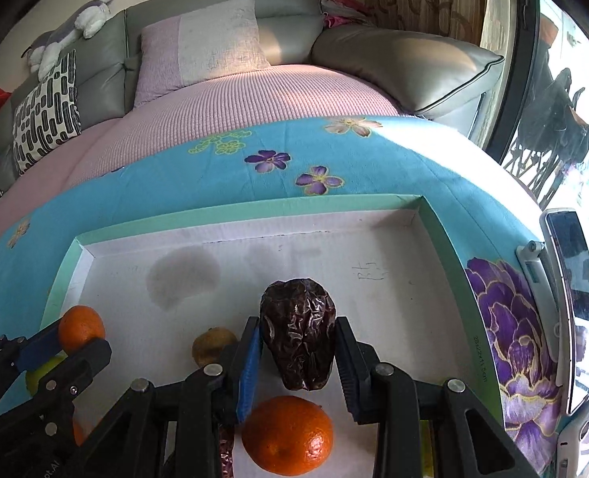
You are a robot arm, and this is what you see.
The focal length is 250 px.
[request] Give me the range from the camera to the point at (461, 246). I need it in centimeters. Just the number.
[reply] 15.9
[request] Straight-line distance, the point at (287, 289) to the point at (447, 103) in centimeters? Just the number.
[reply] 48.6
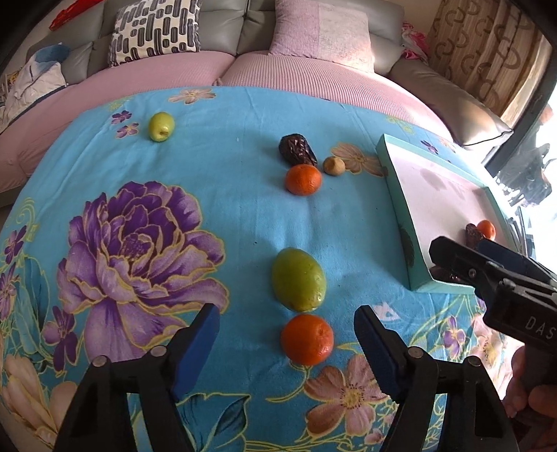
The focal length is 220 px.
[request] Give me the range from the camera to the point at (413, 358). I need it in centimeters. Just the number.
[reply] 6.0
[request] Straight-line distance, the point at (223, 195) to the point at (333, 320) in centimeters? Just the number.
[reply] 15.2
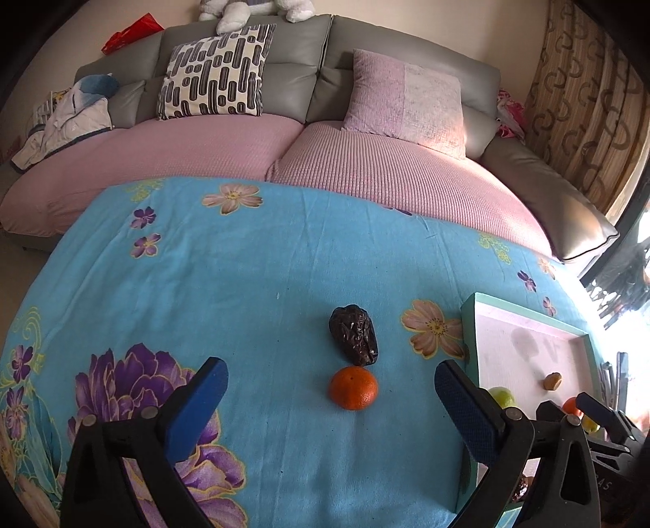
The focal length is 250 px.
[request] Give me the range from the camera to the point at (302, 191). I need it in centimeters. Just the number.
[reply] 35.6
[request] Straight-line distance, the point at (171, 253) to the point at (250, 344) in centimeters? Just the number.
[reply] 15.0
